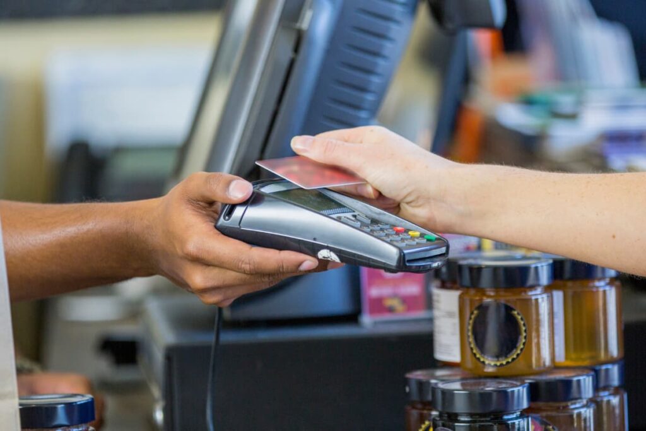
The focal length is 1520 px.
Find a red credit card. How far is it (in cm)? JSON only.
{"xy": [308, 172], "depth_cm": 116.5}
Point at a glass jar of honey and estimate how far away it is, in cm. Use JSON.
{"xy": [505, 317], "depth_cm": 113.9}
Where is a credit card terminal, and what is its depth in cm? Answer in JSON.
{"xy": [331, 230], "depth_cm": 107.7}
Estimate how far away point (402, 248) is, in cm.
103.9
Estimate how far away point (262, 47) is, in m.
1.335
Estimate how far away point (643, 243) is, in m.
1.099
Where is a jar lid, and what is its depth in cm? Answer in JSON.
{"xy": [480, 395], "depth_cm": 105.1}
